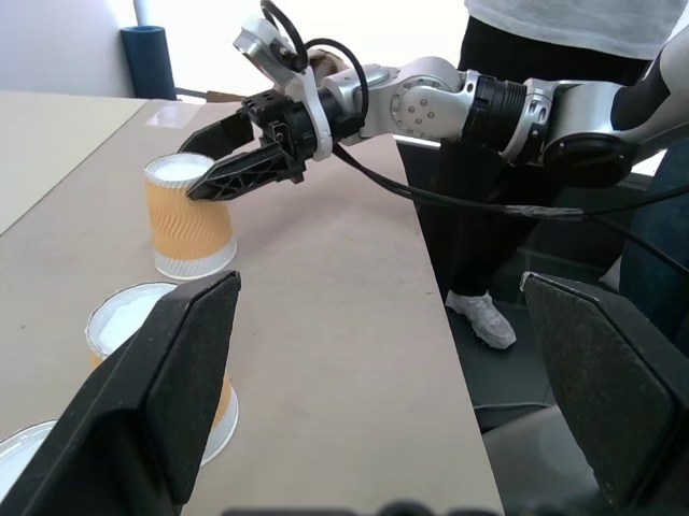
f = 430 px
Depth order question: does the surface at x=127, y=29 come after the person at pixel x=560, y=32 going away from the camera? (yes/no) Yes.
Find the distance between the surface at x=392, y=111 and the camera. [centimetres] 35.6 centimetres.
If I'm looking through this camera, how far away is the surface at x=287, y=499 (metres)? 0.219 metres.
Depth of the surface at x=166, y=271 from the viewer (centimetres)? 33.8 centimetres.
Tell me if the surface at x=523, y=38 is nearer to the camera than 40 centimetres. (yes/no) No.
